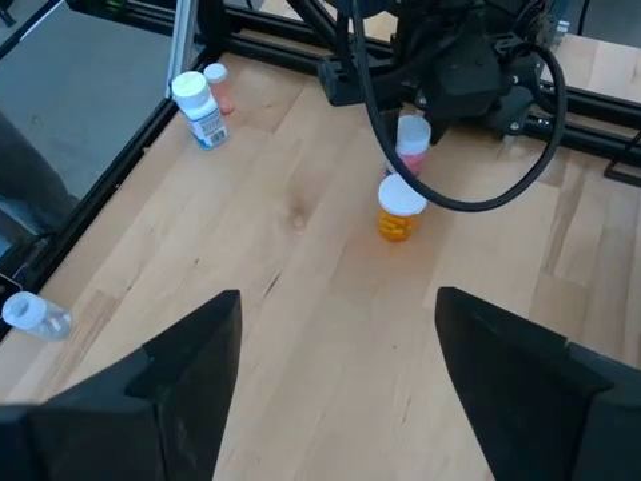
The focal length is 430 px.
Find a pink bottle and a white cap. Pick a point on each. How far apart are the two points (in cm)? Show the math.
Pink bottle: at (214, 72), depth ≈ 51.6 cm
White cap: at (401, 201), depth ≈ 40.1 cm
Offset in the image plane ≈ 25.7 cm
Depth offset = 51.6 - 40.1 = 11.5 cm
Distance = √(offset in the image plane² + depth offset²) = √(25.7² + 11.5²) = 28.2 cm
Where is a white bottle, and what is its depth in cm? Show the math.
Location: (32, 314)
Edges: (5, 302), (68, 330)
Span in the image = √((68 - 5)² + (330 - 302)²) = 69 px
Real span ≈ 6.7 cm
Depth = focal length × real span / span in the image = 430 × 6.7 / 69 = 41.8 cm
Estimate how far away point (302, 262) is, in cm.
45.4
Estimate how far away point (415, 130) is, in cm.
42.1
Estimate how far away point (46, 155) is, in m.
1.706
